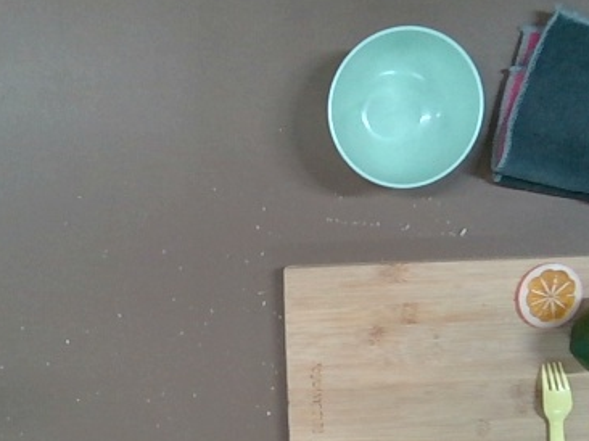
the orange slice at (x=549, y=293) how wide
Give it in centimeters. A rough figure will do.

Around 6 centimeters across.

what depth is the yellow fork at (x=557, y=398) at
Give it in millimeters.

551 millimeters or so.

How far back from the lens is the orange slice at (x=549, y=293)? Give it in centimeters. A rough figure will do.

Looks like 54 centimeters.

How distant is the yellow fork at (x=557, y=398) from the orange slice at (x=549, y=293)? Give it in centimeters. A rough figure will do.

approx 9 centimeters

